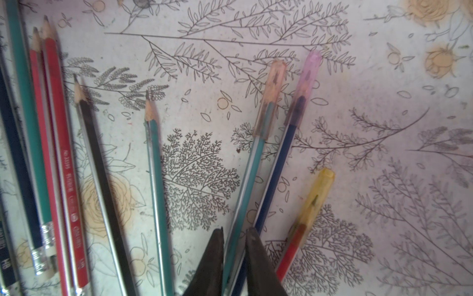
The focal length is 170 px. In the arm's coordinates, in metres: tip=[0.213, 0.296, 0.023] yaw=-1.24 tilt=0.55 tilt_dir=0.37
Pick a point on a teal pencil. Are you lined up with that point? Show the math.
Teal pencil: pixel (150, 114)
Where the gripper would land: (235, 232)
Offset right in the image ≈ -0.055 m
Offset up in the image ≈ 0.070 m
Image right, in the arm's axes = (cos(yaw), sin(yaw)) = (cos(-1.24), sin(-1.24)) = (0.325, -0.946)
Image up, in the arm's axes = (-sin(yaw), cos(yaw)) = (0.946, 0.325)
Move = offset right · image right + offset up · image up = -0.055 · (0.325, -0.946) + 0.070 · (0.946, 0.325) = (0.048, 0.075) m
New position = tip + move = (0.213, 0.296) + (0.048, 0.075) = (0.261, 0.371) m
Distance to move = √(0.048² + 0.075²) = 0.089 m
Lined up (within 0.02 m)? 0.089 ≥ 0.02, so no
